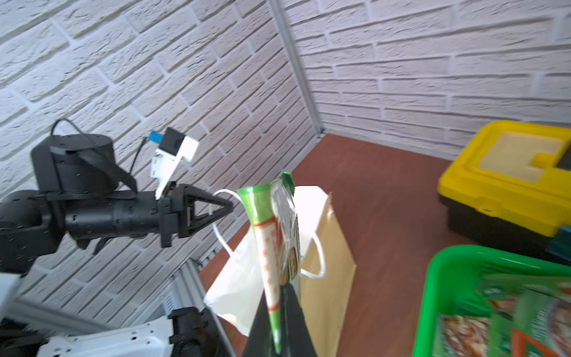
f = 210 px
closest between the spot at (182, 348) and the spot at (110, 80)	spot at (182, 348)
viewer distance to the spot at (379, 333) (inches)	16.4
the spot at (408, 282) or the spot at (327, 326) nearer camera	spot at (327, 326)
